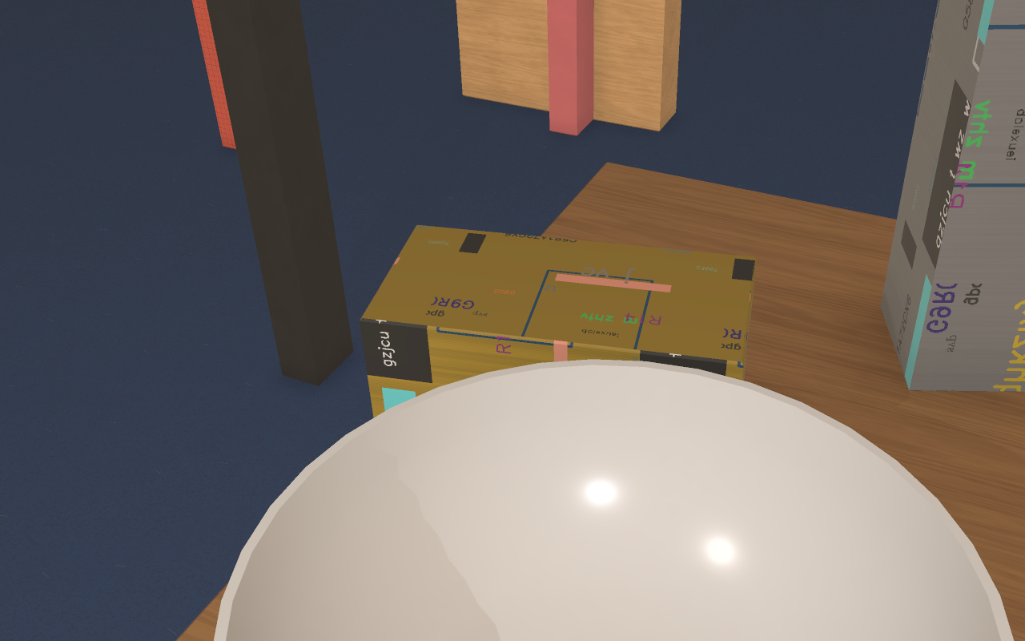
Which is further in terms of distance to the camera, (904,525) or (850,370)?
(850,370)

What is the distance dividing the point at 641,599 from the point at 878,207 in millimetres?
1934

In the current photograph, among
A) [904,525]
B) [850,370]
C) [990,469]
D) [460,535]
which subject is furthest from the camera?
[850,370]

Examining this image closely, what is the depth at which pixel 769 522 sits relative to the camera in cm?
35.1

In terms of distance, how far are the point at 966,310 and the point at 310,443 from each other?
4.394ft

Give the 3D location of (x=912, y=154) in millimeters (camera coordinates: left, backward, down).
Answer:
(-161, -450, -67)

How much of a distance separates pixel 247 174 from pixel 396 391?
4.083 feet

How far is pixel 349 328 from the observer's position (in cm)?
181.2

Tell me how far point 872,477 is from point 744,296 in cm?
8.7

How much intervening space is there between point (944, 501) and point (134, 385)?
5.210ft

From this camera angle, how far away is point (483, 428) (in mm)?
361

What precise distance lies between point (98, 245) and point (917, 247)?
77.25 inches

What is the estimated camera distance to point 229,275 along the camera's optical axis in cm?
204.8

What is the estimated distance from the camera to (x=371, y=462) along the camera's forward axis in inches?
13.44

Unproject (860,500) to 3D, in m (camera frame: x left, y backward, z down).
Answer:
(-0.102, -0.328, 0.053)

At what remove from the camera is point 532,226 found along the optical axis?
7.043 ft

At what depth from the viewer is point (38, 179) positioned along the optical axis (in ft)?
7.810

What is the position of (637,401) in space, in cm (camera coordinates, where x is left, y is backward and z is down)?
(-4.1, -36.2, 2.6)

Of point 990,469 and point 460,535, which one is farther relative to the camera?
point 990,469

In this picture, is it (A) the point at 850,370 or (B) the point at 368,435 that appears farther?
(A) the point at 850,370

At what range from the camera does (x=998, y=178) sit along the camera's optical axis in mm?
394

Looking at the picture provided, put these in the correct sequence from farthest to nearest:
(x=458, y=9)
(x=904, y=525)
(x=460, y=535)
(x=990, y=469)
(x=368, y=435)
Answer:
(x=458, y=9), (x=990, y=469), (x=460, y=535), (x=368, y=435), (x=904, y=525)

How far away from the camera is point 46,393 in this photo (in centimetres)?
178.9
